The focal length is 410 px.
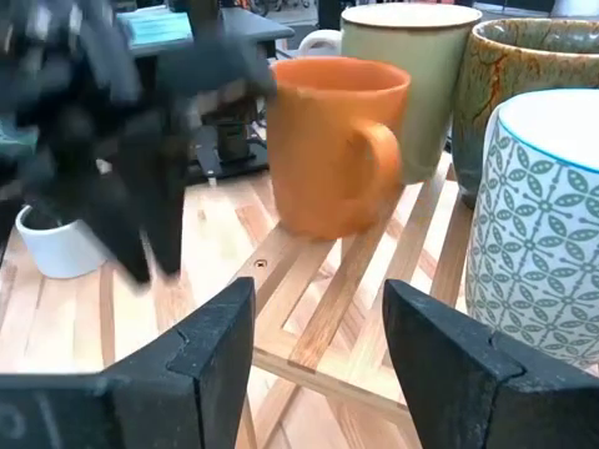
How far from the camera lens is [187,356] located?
6.4 cm

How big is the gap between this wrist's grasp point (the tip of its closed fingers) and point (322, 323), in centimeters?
12.0

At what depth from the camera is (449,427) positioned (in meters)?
0.07

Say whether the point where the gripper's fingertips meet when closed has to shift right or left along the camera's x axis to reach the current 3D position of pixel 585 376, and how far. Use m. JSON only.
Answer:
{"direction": "right", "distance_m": 0.035}

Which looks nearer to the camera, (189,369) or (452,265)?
(189,369)

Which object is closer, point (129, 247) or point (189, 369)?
point (189, 369)

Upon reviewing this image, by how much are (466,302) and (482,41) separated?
153 millimetres

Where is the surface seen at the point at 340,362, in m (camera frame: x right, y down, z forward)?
(0.020, 0.069, 0.203)

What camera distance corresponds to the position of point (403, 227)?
11.47 inches

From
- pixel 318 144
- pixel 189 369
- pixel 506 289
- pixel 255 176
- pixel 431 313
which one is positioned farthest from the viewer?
pixel 255 176

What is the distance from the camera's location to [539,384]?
5.6cm

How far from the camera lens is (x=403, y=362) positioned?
0.297 feet

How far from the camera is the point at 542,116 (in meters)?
0.17

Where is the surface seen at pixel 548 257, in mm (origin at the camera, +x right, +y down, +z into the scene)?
(94, 12, 155)

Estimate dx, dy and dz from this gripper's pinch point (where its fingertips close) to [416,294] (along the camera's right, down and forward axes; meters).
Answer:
(0.020, -0.003, -0.016)

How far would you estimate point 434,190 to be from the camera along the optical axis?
327mm

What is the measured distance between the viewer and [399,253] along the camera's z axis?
0.27 meters

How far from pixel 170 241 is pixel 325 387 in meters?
0.11

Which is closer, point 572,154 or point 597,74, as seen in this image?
point 572,154

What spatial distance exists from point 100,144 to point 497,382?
0.20m

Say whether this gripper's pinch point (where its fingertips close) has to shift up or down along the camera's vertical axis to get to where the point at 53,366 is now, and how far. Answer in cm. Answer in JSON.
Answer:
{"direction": "down", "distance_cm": 13.1}

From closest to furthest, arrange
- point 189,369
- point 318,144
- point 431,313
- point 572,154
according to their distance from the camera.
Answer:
1. point 189,369
2. point 431,313
3. point 572,154
4. point 318,144

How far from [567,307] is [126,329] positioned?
1.405ft

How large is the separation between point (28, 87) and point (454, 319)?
6.88 inches

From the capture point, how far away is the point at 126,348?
43.0 centimetres

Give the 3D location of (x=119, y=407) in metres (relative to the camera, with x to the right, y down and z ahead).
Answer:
(-0.017, 0.017, 0.036)

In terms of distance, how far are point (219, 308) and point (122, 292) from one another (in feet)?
1.55
